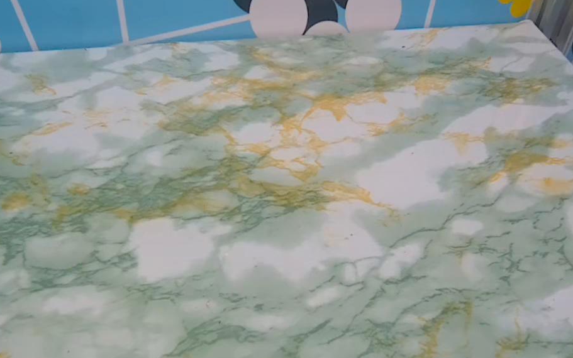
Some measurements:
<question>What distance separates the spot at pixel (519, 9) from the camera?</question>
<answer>About 0.422 metres.</answer>
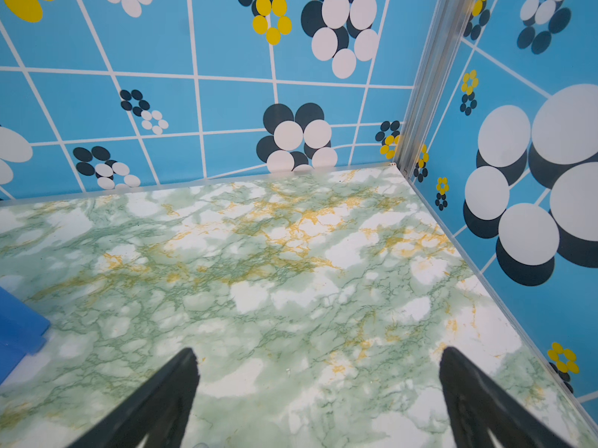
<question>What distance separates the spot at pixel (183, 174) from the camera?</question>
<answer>About 0.466 metres.</answer>
